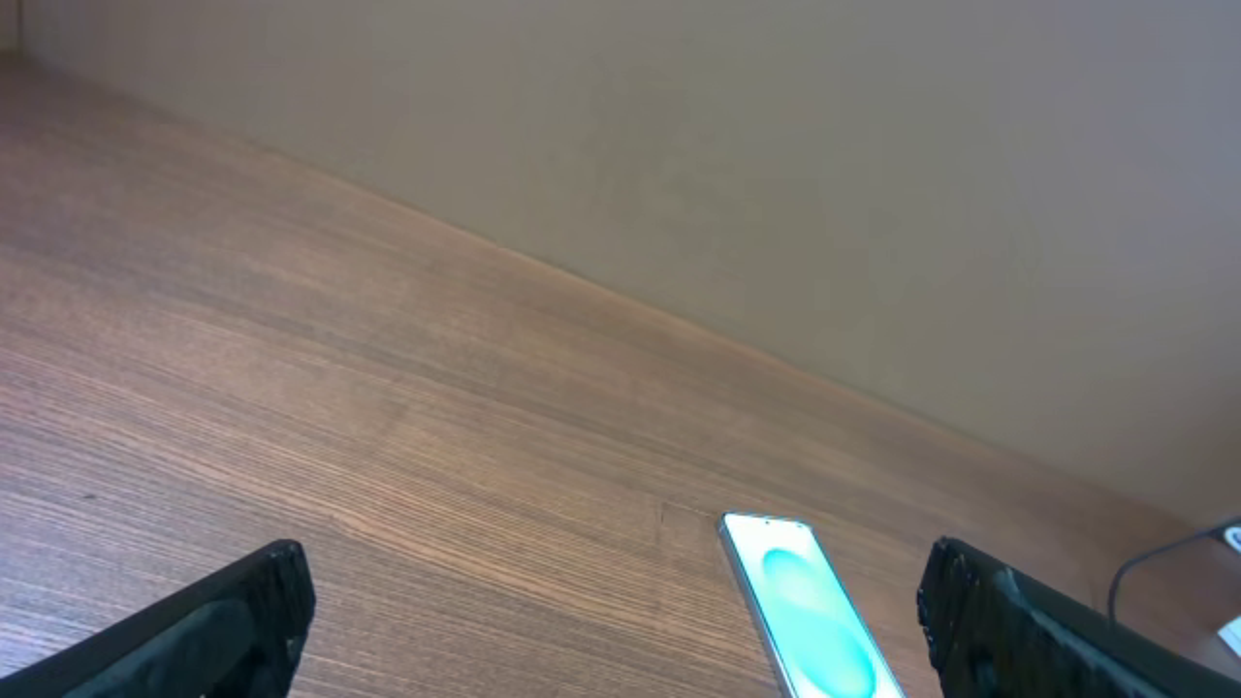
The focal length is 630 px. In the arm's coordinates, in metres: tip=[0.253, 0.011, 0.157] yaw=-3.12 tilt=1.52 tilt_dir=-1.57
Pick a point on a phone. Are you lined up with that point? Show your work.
Phone: at (825, 656)
Spot straight below the gripper: below the image
Gap right in the image ≈ 0.188 m
Gap up in the image ≈ 0.143 m
Image right, in the arm's axes = (cos(yaw), sin(yaw)) = (cos(-3.12), sin(-3.12)) = (-1.000, -0.022)
Image up, in the arm's axes = (-sin(yaw), cos(yaw)) = (0.022, -1.000)
Move = gap right * image right + gap up * image up = 0.188 * (-1.000, -0.022) + 0.143 * (0.022, -1.000) = (-0.185, -0.147) m
Goal = tip + move = (0.253, 0.011) + (-0.185, -0.147) = (0.068, -0.136) m
Length of the move = sqrt((-0.185)^2 + (-0.147)^2) = 0.236 m
Lined up (within 0.02 m)? 0.236 >= 0.02, so no
